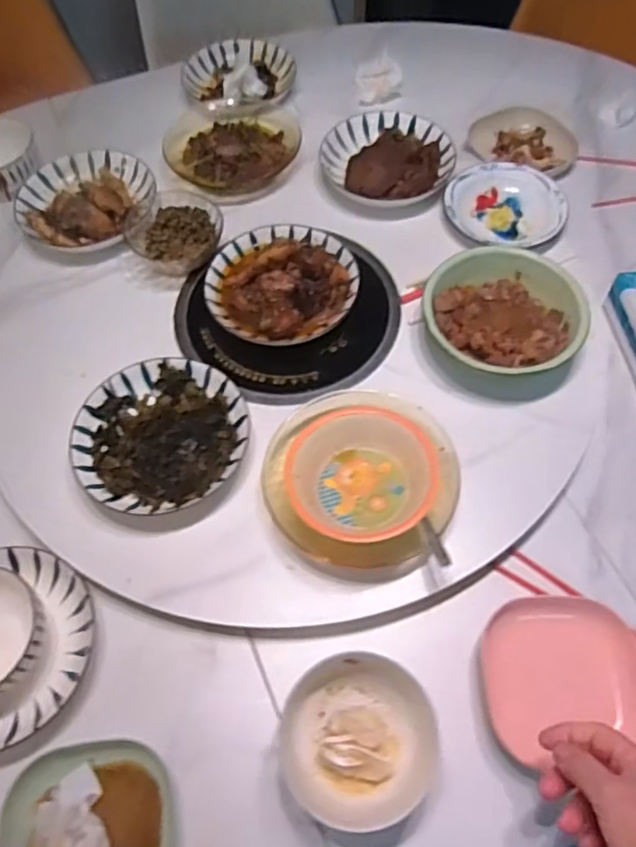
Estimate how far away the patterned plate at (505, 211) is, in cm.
81.8
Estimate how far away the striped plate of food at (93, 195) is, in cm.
82.4
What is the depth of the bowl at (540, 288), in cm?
70.7
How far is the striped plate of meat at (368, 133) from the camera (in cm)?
85.3
